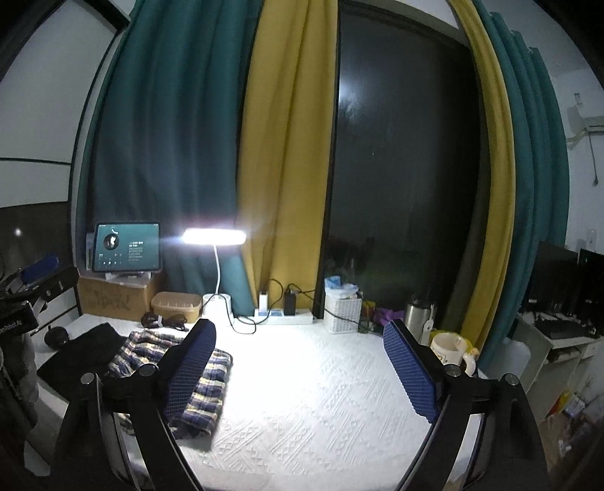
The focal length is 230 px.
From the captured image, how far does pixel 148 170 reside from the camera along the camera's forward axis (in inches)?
24.59

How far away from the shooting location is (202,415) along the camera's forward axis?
1.004ft

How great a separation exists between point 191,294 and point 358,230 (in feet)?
1.98

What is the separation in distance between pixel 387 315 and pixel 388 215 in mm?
341

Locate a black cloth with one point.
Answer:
[83,351]

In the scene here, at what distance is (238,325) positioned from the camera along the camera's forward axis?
70.1 centimetres

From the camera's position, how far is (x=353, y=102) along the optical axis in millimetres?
656

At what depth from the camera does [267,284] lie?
0.77 meters

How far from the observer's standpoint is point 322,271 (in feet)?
2.42

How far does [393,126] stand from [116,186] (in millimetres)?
1010

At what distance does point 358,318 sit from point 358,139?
0.58 m

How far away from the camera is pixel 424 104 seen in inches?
26.27

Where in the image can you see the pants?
(204, 377)

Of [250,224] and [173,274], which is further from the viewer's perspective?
[173,274]

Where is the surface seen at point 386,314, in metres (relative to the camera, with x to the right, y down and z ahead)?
(0.273, 0.172, 0.680)

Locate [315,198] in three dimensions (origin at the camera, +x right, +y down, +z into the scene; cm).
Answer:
(4.6, -17.7, 65.5)

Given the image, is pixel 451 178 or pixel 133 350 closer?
pixel 133 350

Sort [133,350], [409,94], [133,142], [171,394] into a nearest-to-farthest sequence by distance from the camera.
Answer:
[171,394] → [133,350] → [133,142] → [409,94]

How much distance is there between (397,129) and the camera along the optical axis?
2.281ft
